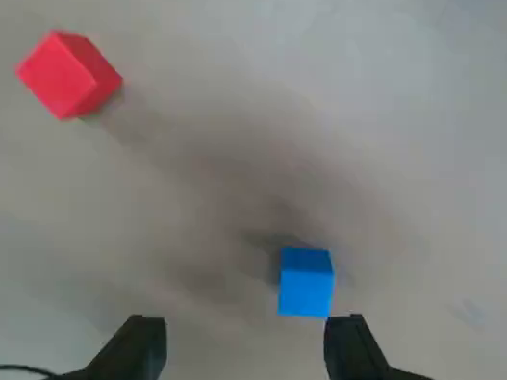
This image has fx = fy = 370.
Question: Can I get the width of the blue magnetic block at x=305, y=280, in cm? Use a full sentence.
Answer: In reality, the blue magnetic block at x=305, y=280 is 3.7 centimeters wide.

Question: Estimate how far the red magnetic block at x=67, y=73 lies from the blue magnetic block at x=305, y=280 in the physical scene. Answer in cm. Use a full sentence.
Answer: The vector from the blue magnetic block at x=305, y=280 to the red magnetic block at x=67, y=73 has a length of 18.6 centimeters.

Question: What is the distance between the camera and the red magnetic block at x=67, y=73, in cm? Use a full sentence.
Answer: Measured from the camera, the red magnetic block at x=67, y=73 is 20.2 centimeters away.

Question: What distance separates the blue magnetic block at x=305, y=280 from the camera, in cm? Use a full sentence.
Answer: Seen from the camera, the blue magnetic block at x=305, y=280 lies at a depth of 24.5 centimeters.

